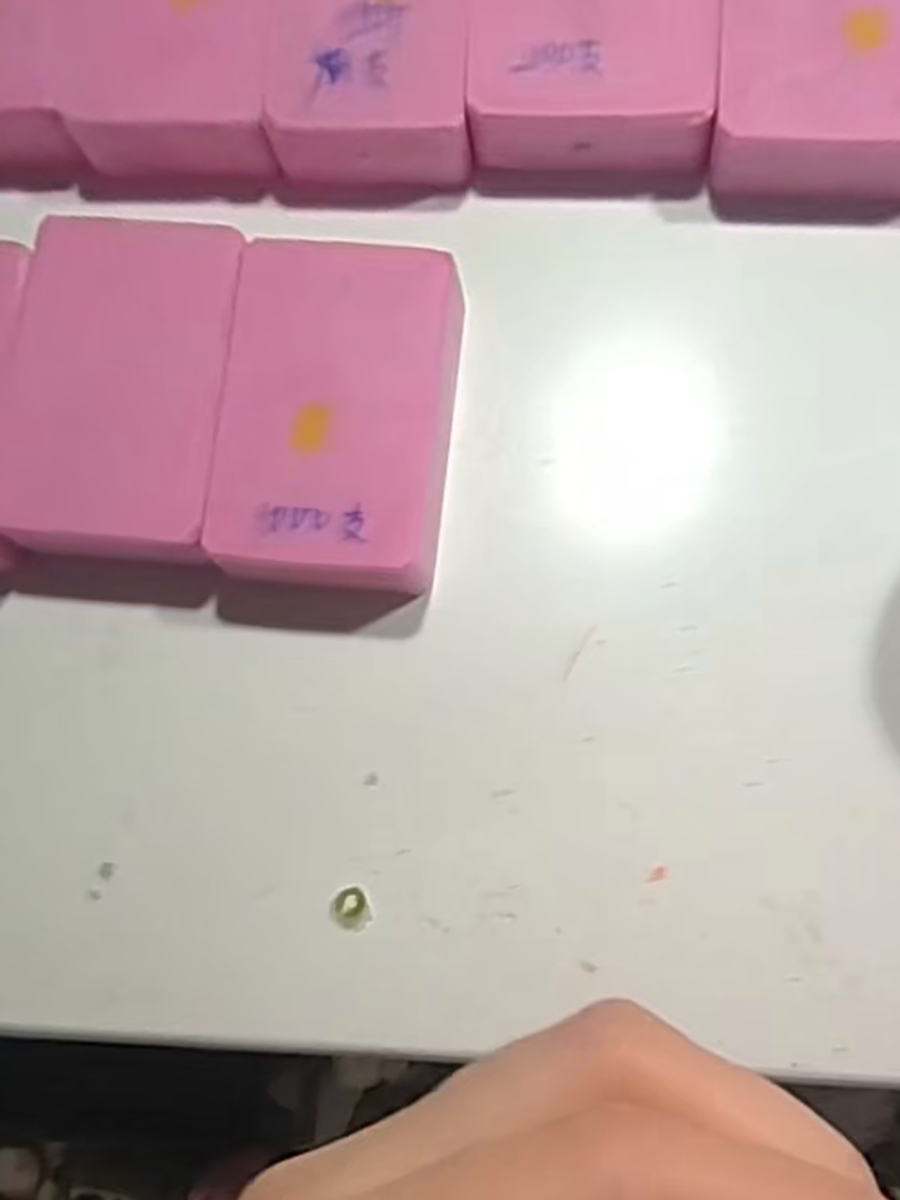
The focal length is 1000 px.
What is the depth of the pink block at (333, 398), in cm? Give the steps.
Edge pixels: (353, 244), (315, 587)
Real size ~ 7.3 cm
Size in pixels = sqrt((353 - 315)**2 + (587 - 244)**2) = 345 px
Depth = focal length * real size / size in pixels = 1000 * 7.3 / 345 = 21.2 cm
